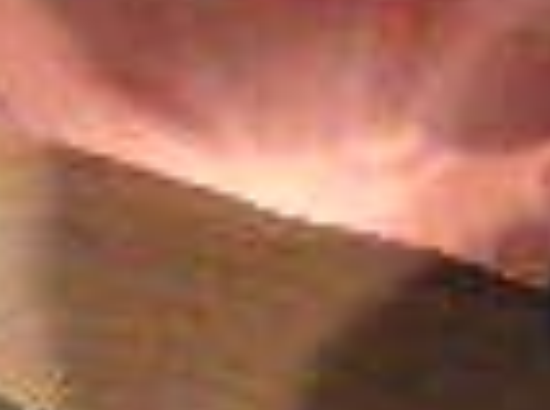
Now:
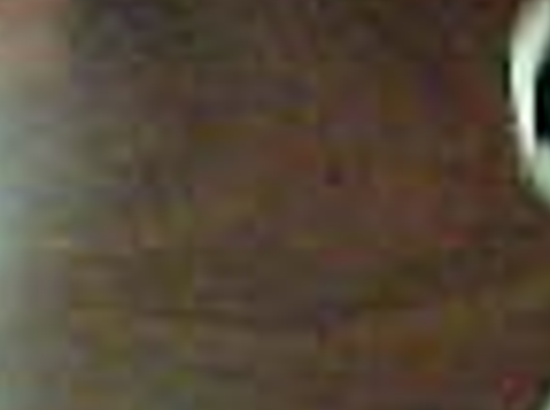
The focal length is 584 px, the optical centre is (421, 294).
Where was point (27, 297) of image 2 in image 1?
[342, 284]
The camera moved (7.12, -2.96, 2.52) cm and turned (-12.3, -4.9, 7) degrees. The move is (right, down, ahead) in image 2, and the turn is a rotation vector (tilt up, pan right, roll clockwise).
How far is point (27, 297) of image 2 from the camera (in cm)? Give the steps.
Same point in image 1: (342, 284)
Lens distortion: too large to triangulate
Depth ~ 10.5 cm
